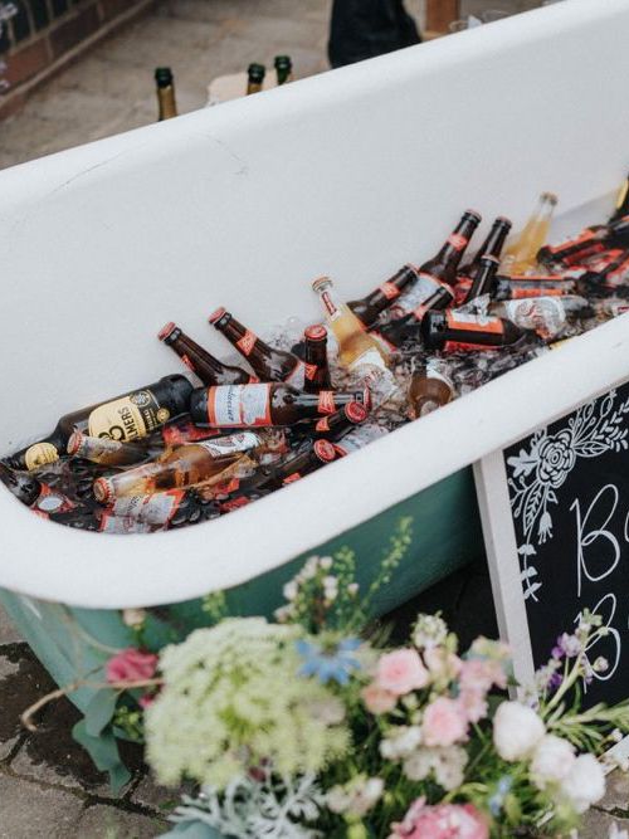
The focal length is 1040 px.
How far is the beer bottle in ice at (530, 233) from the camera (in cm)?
248.6
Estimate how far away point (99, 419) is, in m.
1.903
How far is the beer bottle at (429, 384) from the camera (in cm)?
199.7
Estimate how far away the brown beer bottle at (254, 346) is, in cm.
205.7
